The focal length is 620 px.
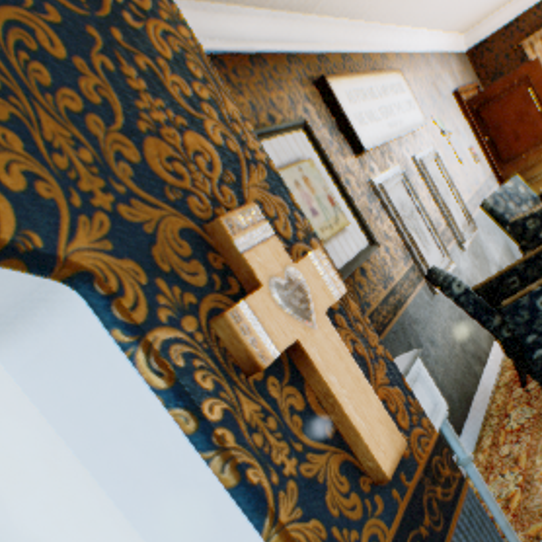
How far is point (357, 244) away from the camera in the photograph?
4033 mm

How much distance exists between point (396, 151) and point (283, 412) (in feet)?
15.7

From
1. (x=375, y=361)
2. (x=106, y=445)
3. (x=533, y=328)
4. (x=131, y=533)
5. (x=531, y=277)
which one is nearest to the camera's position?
(x=106, y=445)

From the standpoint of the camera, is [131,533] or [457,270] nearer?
[131,533]

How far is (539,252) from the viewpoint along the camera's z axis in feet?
14.4

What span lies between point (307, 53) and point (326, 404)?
13.7 feet

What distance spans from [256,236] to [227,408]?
381 millimetres

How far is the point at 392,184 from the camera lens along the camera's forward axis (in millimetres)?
5105

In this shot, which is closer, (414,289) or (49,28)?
(49,28)

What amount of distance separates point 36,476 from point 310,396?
1.11 metres

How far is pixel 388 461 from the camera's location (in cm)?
128

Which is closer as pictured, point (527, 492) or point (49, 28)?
point (49, 28)

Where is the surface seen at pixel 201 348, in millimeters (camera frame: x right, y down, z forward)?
(-109, 137, 1098)

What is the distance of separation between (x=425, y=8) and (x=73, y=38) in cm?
649

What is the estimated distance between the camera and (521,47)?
32.7ft

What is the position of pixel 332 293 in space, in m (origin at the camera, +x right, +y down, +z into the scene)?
(0.15, 0.06, 1.43)

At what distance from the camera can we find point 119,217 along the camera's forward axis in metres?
1.11

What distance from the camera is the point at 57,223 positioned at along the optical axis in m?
1.01

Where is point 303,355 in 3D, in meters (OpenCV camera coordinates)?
(0.07, 0.17, 1.25)

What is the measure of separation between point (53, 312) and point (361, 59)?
5415 mm

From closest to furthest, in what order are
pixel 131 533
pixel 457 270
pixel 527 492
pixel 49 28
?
pixel 49 28
pixel 131 533
pixel 527 492
pixel 457 270

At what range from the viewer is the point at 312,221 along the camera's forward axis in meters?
3.64

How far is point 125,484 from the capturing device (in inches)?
44.1
